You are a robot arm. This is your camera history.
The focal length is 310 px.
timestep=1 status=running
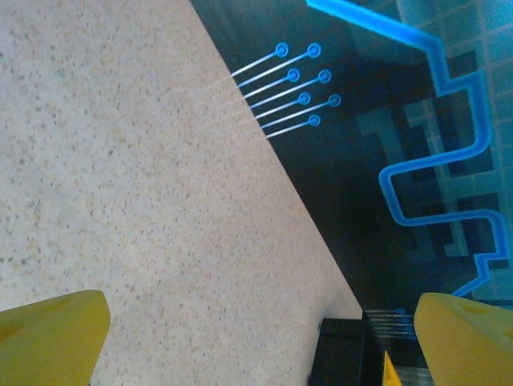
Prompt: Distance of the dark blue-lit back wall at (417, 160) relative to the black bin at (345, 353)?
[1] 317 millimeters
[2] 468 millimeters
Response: 1

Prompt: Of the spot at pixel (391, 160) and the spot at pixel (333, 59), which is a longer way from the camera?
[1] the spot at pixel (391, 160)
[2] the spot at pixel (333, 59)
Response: 1

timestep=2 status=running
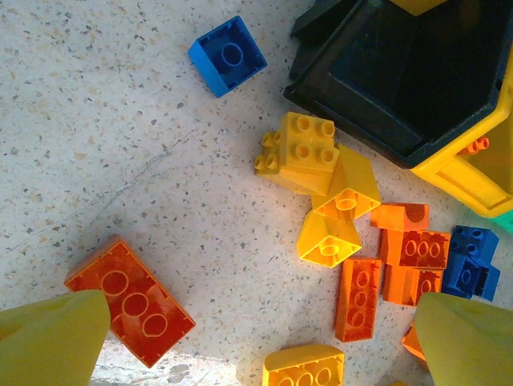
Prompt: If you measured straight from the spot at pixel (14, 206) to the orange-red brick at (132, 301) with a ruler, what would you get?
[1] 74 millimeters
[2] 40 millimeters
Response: 1

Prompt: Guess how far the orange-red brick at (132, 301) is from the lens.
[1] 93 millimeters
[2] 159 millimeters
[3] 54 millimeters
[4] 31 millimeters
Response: 2

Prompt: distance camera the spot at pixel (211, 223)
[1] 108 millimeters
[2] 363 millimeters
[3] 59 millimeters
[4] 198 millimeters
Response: 4

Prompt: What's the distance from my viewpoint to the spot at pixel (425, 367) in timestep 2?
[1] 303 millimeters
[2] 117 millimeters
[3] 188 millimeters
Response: 1

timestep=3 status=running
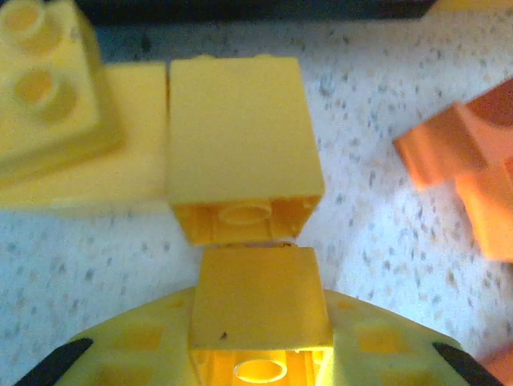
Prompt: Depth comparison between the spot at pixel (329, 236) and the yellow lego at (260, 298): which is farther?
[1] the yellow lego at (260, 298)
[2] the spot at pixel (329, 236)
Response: 2

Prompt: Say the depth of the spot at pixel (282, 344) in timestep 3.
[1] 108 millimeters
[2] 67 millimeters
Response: 2

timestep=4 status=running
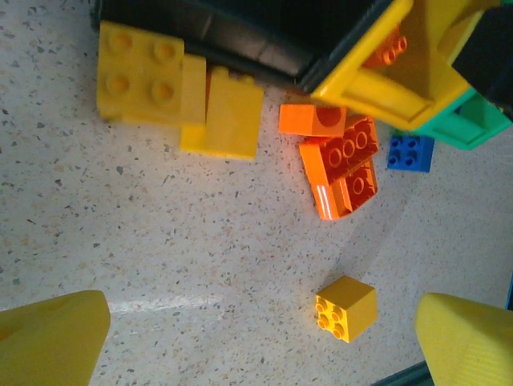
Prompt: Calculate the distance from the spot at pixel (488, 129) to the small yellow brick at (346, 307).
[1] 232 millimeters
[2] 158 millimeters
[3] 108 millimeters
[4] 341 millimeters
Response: 1

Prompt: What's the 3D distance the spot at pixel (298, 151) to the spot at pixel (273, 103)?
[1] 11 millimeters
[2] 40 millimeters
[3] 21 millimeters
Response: 2

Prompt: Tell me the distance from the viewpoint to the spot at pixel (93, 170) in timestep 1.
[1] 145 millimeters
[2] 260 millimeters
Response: 2

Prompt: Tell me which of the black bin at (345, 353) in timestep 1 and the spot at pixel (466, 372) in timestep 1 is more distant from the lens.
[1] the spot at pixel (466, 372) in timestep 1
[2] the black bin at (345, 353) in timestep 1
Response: 2

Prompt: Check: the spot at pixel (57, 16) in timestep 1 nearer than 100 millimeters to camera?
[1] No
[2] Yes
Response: 1

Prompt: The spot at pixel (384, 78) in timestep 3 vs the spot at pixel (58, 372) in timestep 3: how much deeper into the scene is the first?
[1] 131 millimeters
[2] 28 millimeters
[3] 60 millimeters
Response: 3

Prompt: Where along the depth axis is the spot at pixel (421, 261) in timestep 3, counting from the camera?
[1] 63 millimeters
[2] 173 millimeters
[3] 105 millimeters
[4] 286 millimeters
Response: 3

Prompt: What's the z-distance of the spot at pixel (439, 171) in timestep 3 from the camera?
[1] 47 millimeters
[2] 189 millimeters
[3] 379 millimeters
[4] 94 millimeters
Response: 4

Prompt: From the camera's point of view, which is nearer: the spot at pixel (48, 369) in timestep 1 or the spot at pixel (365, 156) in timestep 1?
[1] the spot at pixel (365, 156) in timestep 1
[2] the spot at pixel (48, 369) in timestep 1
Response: 2

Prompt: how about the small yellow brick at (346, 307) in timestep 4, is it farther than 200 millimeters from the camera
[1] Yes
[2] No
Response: 1

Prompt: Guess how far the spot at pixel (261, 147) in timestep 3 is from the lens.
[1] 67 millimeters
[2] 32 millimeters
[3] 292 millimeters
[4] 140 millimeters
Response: 1

